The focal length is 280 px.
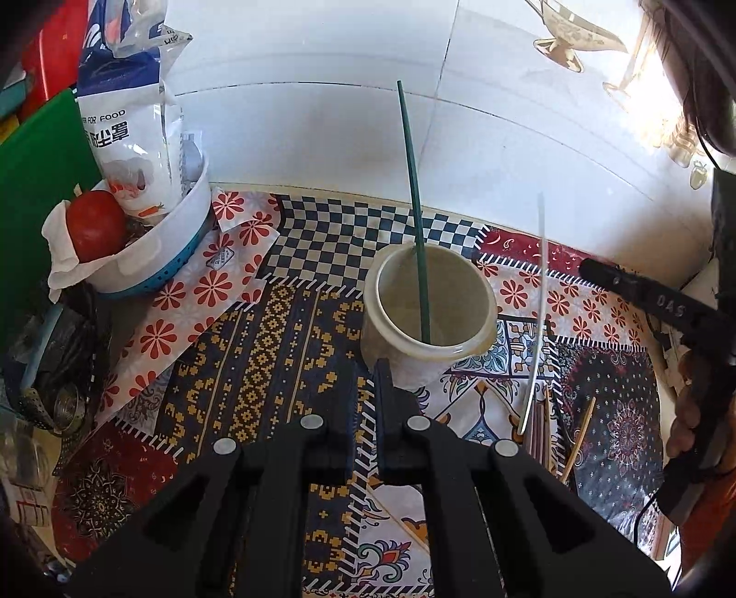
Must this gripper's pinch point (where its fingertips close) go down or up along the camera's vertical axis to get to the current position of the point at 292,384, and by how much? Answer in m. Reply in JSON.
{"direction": "down", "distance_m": 0.040}

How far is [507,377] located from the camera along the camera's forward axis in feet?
0.81

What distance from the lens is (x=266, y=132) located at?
0.805 ft

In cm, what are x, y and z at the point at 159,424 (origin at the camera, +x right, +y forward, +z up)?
(-18.7, 18.2, -11.6)

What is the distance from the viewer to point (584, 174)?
0.727ft

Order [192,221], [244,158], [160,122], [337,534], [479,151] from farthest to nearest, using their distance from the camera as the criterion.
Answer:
[244,158]
[479,151]
[192,221]
[337,534]
[160,122]

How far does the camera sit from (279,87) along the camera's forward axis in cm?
20.3

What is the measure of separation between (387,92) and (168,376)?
328 mm

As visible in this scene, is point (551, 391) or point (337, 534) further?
point (551, 391)

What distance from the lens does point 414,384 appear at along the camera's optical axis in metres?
0.22

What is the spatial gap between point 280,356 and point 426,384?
129mm

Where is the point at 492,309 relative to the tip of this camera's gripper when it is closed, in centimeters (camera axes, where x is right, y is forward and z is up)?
(8.4, 4.6, 2.5)

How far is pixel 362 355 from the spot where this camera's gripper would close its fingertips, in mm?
117

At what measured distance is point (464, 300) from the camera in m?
0.20

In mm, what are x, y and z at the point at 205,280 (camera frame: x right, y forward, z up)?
(-162, 248, 15)

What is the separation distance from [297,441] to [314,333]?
0.617 feet

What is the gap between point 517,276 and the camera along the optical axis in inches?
12.58

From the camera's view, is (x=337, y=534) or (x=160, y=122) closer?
(x=160, y=122)

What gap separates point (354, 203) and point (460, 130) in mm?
136

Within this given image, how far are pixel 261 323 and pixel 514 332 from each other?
261 millimetres

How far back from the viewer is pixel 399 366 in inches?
7.33

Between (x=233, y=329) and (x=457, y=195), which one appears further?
(x=457, y=195)

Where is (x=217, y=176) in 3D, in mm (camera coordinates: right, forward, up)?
(-186, 292, 148)

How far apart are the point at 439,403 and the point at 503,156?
0.24 metres

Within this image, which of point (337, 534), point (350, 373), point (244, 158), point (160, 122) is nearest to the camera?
point (350, 373)

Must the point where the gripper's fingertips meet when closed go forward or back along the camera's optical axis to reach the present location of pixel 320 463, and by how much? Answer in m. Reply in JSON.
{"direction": "back", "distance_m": 0.066}

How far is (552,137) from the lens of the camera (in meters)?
0.20
